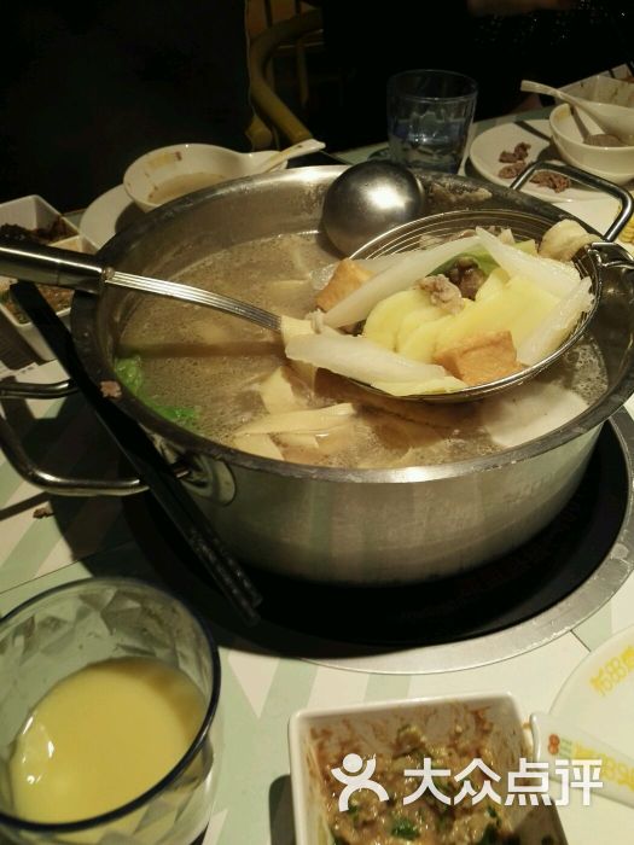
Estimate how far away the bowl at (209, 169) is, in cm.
61.9
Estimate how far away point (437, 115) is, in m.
0.625
